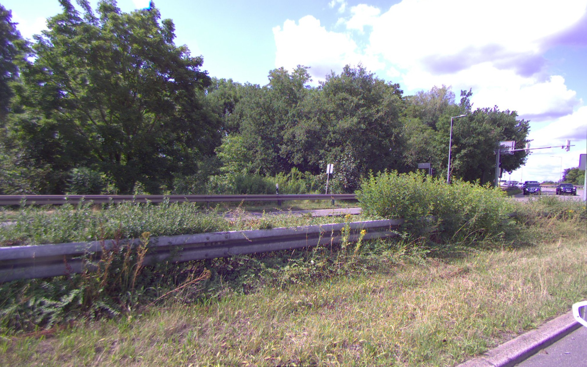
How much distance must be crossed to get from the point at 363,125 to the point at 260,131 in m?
9.90

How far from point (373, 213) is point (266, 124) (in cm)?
3020

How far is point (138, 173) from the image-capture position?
15.7 meters

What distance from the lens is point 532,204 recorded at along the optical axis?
25.9ft

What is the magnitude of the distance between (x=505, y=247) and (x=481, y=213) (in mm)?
743

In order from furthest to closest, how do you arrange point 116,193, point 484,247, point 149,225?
1. point 116,193
2. point 484,247
3. point 149,225

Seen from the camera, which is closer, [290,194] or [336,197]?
[290,194]

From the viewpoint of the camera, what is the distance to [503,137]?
139 ft

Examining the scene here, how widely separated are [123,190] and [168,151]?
3035 mm

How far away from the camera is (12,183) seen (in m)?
12.7

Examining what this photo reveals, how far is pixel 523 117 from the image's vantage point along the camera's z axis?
166 feet

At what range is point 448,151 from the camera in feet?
121

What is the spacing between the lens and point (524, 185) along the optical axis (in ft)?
137

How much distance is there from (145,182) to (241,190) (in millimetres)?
5111

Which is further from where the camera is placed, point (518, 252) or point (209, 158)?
point (209, 158)

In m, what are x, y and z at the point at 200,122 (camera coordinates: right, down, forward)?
(-4.78, -3.04, 15.10)

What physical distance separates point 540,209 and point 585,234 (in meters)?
1.07

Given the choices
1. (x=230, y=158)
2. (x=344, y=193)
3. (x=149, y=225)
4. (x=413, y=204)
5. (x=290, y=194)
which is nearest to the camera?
(x=149, y=225)

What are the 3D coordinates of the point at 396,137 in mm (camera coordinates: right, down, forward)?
(8107, -3770, 24289)

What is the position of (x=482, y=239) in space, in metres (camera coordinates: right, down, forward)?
(3.64, 1.00, 5.88)

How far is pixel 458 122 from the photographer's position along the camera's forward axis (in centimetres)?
3443

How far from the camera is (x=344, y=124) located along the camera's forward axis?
21285 millimetres

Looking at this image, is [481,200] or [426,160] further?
[426,160]
